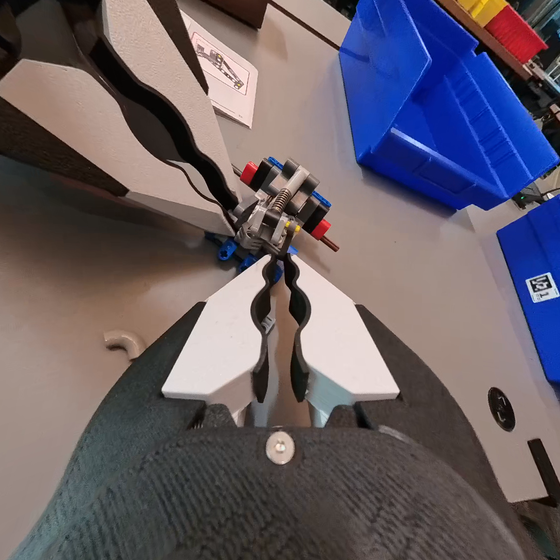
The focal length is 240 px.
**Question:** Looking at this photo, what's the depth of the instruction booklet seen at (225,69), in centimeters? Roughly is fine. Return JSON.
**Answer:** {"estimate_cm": 24}

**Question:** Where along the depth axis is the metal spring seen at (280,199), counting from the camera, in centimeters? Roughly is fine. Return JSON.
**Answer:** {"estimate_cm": 14}

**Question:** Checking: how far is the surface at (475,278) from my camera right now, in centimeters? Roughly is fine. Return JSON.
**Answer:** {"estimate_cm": 29}

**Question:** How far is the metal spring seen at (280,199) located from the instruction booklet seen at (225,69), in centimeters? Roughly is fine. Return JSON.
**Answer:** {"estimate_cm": 20}

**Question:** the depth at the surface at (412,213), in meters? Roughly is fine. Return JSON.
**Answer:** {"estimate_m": 0.29}

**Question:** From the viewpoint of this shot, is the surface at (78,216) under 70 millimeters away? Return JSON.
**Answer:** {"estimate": false}

